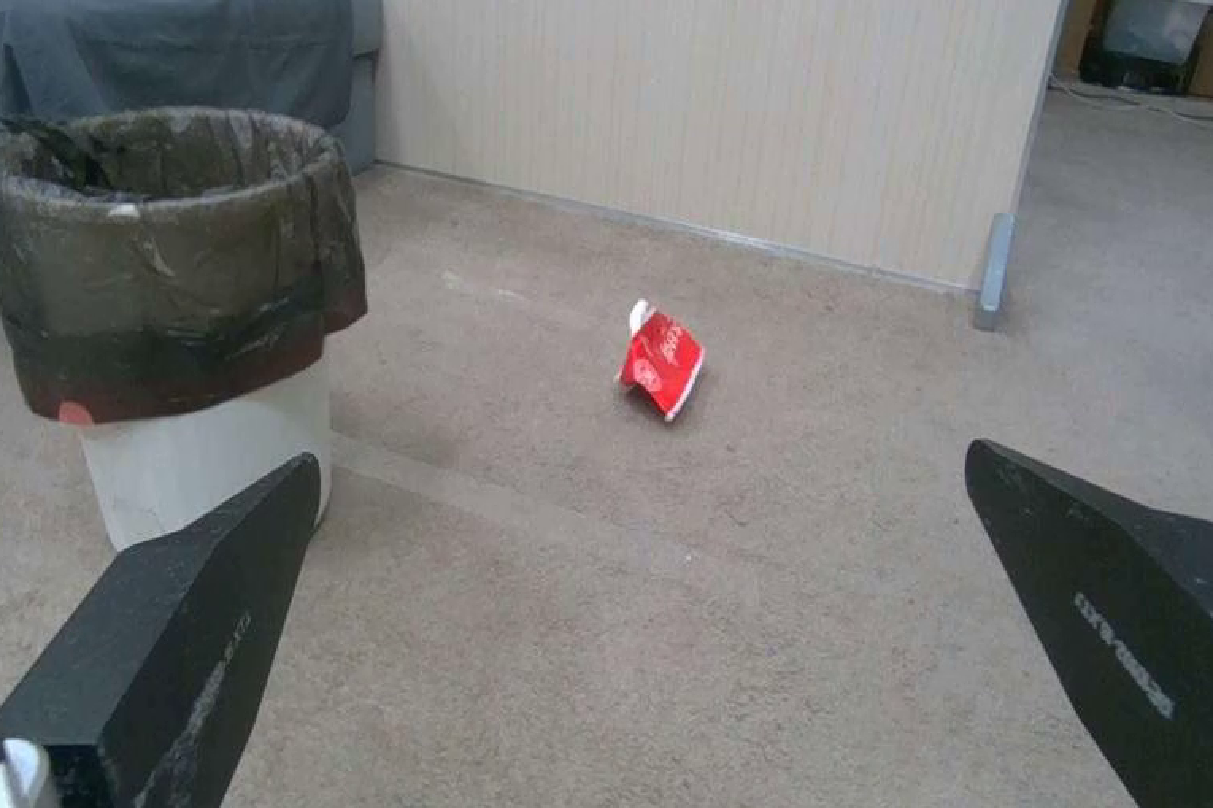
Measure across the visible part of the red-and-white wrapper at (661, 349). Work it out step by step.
Real size ≈ 9.1 cm
Edges: (639, 385), (679, 324)
Size in pixels = √((679 - 639)² + (385 - 324)²) = 73 px
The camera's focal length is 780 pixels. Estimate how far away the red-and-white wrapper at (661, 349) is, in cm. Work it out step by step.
Distance = focal length · real size / size in pixels = 780 · 9.1 / 73 = 97.2 cm
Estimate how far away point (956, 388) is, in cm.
105.1
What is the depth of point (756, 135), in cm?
138.7
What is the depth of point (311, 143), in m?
0.694
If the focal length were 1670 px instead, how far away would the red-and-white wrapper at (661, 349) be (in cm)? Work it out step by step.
Distance = focal length · real size / size in pixels = 1670 · 9.1 / 73 = 208.2 cm
